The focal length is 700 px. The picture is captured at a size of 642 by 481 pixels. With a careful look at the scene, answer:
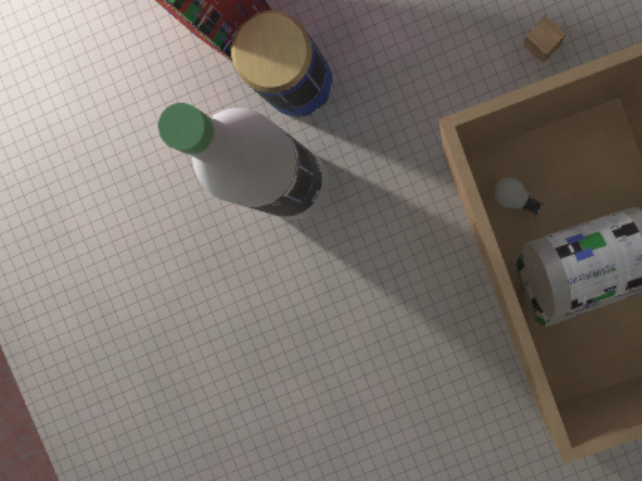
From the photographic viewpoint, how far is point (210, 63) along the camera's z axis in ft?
2.588

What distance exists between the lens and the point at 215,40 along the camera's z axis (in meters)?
0.683

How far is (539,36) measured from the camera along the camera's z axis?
2.270 ft

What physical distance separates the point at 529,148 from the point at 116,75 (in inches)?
17.65

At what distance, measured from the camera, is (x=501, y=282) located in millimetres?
552

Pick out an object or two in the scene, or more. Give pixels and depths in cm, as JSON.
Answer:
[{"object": "bulb", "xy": [514, 195], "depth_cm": 68.6}, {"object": "bottle", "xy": [604, 258], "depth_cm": 55.1}]

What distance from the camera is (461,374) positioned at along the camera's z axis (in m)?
0.721

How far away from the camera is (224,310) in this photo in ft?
2.544

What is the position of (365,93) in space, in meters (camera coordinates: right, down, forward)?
(0.050, -0.155, 0.754)

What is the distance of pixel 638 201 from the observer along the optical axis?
2.260ft

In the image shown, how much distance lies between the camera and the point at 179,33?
0.797m

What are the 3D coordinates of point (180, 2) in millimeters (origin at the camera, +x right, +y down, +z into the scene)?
(-108, -189, 600)
